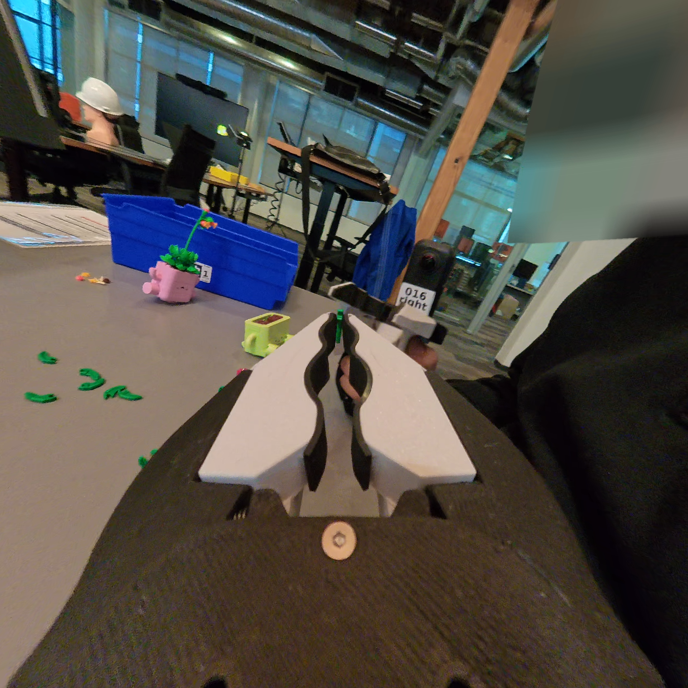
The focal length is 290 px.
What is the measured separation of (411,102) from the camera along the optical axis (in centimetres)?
460.9

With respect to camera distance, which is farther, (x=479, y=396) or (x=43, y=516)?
(x=479, y=396)

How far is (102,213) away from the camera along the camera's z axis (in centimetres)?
286.3

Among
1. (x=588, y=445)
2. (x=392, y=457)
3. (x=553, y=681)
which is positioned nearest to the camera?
(x=553, y=681)

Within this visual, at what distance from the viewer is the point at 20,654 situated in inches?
4.63

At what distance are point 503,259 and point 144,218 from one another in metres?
5.466

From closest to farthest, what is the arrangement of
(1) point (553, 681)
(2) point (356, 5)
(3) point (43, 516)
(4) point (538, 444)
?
1. (1) point (553, 681)
2. (3) point (43, 516)
3. (4) point (538, 444)
4. (2) point (356, 5)

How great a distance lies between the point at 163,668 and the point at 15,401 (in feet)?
0.906

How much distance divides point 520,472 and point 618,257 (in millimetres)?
324

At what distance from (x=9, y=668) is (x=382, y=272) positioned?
6.899ft

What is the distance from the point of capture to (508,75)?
3.055m

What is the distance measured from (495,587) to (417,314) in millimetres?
177

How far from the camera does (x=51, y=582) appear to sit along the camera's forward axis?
13.9 cm

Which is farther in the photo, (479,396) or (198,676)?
(479,396)

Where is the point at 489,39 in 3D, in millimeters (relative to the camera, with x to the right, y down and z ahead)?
(1521, -3175, 3014)

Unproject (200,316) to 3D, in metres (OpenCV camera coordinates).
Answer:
(-0.209, -0.040, 0.419)

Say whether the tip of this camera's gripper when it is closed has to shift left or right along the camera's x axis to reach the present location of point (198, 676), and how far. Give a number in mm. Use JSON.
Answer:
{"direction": "left", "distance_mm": 19}

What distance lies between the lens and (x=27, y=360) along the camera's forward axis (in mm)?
247

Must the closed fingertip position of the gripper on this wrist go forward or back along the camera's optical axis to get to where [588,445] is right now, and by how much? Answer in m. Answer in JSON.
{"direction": "forward", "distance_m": 0.059}

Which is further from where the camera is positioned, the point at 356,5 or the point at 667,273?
the point at 356,5

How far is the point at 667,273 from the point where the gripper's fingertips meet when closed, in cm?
26.0

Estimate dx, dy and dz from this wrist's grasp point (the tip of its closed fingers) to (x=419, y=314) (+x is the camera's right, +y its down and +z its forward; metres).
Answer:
(0.055, -0.008, 0.059)

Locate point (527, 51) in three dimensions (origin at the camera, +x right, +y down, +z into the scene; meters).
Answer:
(1.459, -2.326, 2.298)

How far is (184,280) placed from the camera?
411 millimetres

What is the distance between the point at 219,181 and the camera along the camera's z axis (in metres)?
3.394

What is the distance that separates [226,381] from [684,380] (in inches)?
14.45

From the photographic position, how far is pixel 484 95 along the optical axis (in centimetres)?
231.1
